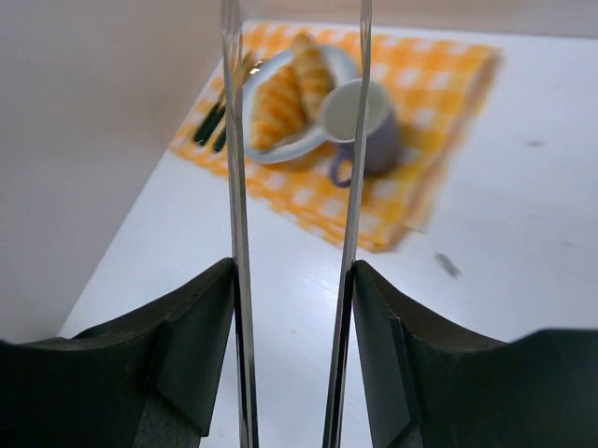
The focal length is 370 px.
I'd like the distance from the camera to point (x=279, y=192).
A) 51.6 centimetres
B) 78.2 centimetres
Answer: A) 51.6 centimetres
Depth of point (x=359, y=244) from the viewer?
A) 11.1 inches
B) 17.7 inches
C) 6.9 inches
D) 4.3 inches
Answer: B) 17.7 inches
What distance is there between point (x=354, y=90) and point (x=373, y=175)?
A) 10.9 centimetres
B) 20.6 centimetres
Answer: A) 10.9 centimetres
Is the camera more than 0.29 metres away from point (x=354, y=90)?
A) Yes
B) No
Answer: A) Yes
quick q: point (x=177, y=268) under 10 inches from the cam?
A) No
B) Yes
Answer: A) No
